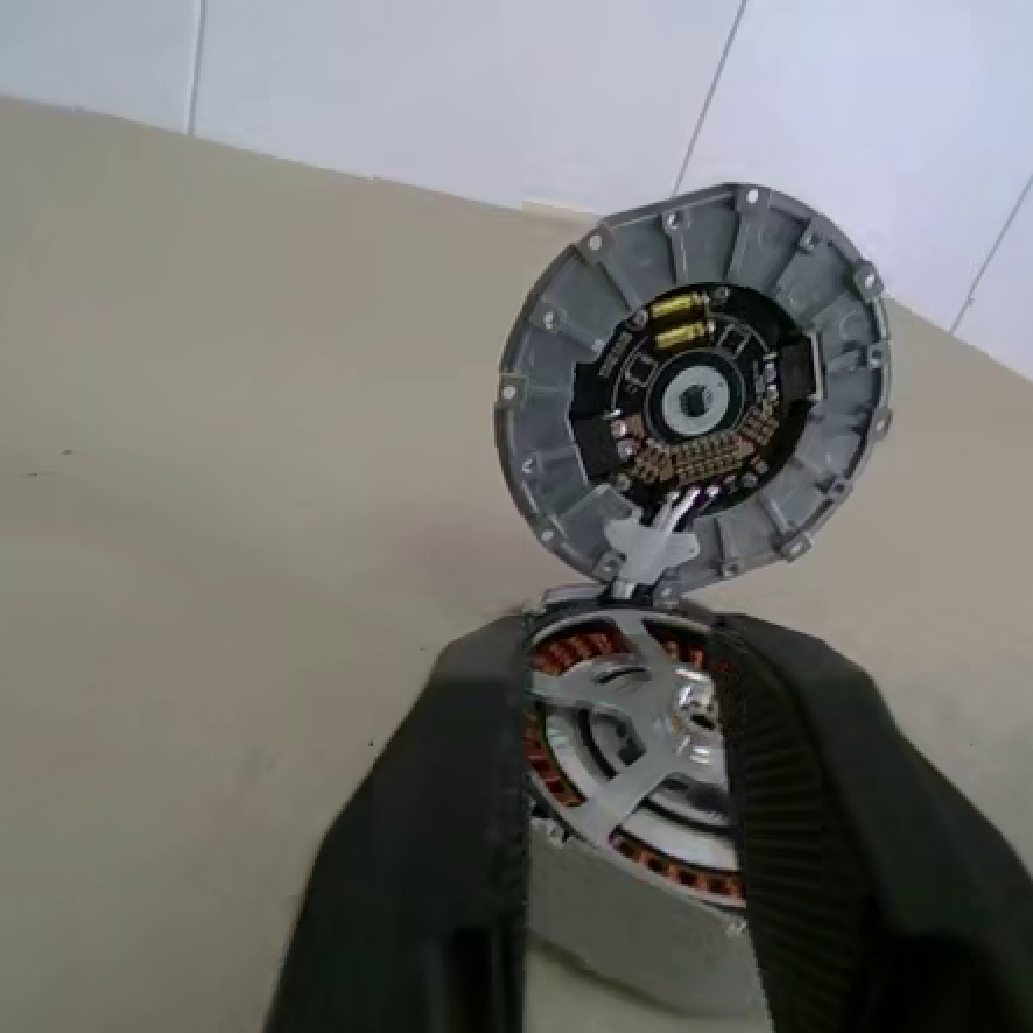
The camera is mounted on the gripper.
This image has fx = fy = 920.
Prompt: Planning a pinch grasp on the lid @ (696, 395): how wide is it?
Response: Approximately 9.0 cm.

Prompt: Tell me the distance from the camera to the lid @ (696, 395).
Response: Approximately 20.4 cm.

